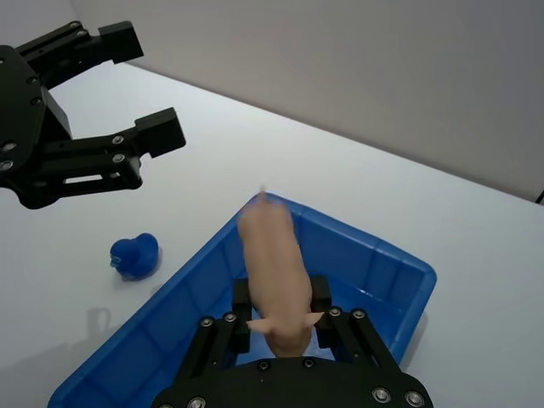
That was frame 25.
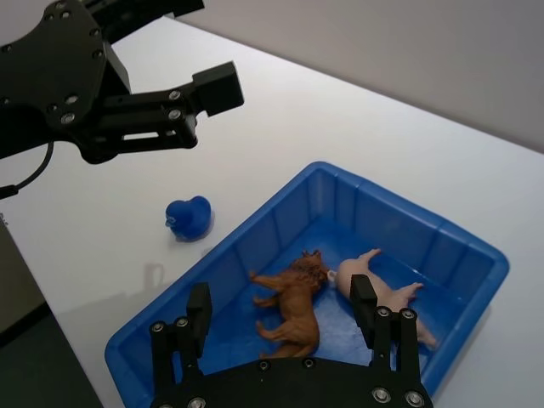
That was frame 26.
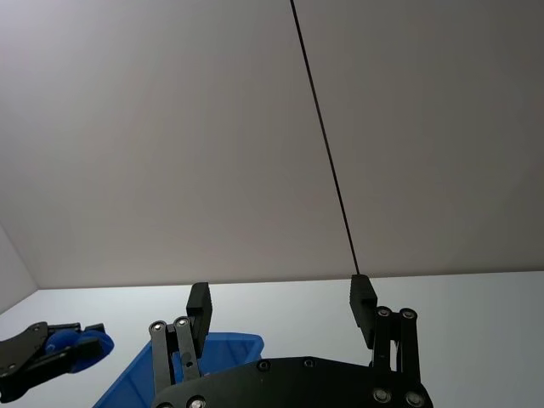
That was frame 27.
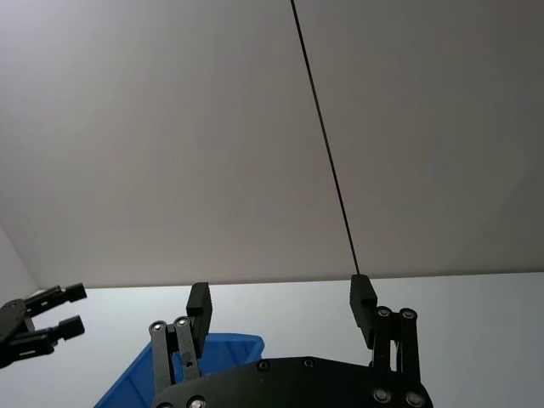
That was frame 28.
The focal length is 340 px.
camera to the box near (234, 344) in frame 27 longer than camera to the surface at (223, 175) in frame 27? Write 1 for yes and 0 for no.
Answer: 0
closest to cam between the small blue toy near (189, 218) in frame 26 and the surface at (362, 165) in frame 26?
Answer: The small blue toy near (189, 218) in frame 26 is in front.
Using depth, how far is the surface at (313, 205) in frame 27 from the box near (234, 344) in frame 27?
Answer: Around 10.2 inches.
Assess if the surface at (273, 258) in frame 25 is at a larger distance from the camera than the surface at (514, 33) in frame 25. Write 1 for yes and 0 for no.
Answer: 0
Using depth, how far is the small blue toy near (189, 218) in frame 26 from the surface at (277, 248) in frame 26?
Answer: roughly 3.9 inches
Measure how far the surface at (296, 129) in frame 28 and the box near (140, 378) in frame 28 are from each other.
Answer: roughly 16.4 inches
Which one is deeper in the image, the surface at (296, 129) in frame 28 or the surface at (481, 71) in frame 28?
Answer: My answer is the surface at (296, 129) in frame 28.
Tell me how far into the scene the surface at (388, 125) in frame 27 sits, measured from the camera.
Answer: That's 18.7 inches.
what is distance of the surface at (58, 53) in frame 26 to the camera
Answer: The depth is 5.9 inches.
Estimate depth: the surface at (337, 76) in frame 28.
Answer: Around 18.7 inches.
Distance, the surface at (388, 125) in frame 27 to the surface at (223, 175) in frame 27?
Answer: Close to 11.6 inches.
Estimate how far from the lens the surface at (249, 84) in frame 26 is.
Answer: Roughly 21.6 inches.
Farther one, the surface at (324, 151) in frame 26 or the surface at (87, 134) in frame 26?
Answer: The surface at (324, 151) in frame 26 is more distant.
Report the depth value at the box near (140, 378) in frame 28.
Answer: Close to 17.2 inches.
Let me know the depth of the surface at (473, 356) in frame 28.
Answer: Approximately 15.0 inches.
